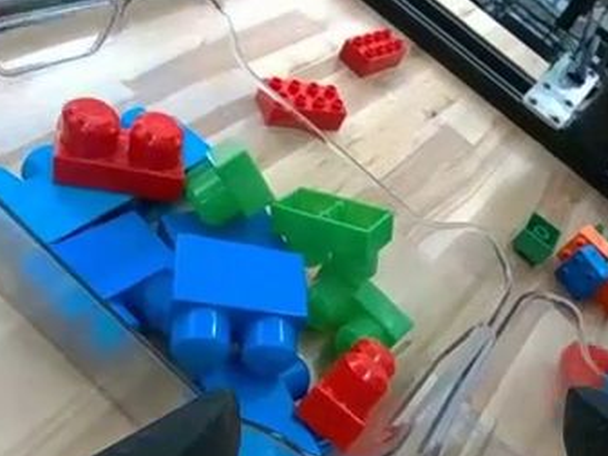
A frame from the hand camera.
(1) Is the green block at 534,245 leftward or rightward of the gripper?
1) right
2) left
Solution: 1)
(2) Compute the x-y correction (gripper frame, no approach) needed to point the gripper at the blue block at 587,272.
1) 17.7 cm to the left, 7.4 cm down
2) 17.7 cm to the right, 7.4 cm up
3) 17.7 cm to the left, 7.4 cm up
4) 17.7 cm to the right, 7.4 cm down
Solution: 4)
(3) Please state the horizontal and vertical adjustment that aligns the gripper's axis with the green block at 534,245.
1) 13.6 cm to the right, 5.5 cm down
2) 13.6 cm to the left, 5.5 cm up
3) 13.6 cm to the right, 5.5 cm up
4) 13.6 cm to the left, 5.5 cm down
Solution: 1)
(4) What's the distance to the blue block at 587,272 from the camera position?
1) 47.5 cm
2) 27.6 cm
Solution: 1)
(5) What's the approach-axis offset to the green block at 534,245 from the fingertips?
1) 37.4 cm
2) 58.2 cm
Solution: 1)
